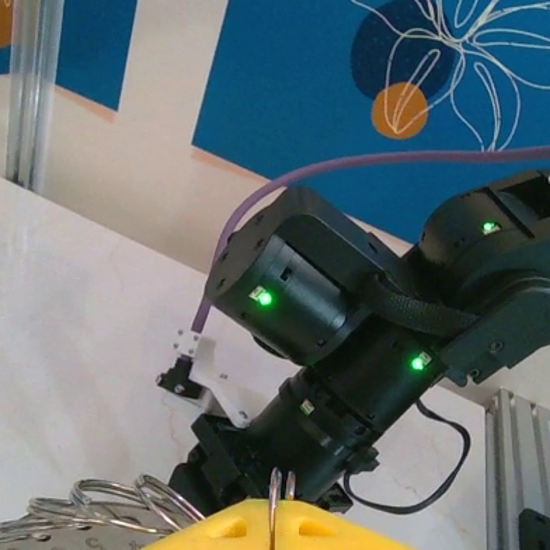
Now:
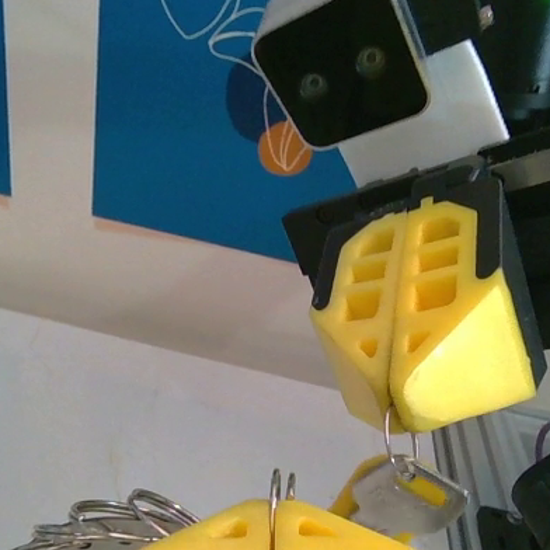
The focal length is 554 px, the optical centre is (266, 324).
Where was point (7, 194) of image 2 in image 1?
[114, 109]
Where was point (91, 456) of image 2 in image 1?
[150, 370]
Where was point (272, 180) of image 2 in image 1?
[380, 140]
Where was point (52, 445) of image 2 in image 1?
[115, 351]
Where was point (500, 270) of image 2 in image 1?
moved
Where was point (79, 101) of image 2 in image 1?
[204, 26]
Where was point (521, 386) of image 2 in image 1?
moved
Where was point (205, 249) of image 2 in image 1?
hidden
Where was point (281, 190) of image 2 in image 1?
[385, 153]
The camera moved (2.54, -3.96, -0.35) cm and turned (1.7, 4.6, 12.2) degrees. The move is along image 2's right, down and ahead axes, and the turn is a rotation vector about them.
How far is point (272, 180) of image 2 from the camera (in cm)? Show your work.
In image 1: (380, 140)
Lens distortion: small
Without the rotation = (380, 140) rotated by (-1.7, -4.6, -12.2) degrees = (295, 145)
Parallax in y = 145 − 180 = -35 px
Pixels from centre = 145 − 324 = -179 px
Depth = (focal length × move down − pixels from centre × move ahead) / parallax = (554 × (-3.96) − (-179) × (-0.35)) / (-35) = (-2193.84 − 62.65) / (-35) = -2256.49 / (-35) = 64.5 cm
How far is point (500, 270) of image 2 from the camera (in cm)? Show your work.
In image 1: it moved, so can't triangulate
Estimated depth ≈ 12.5 cm
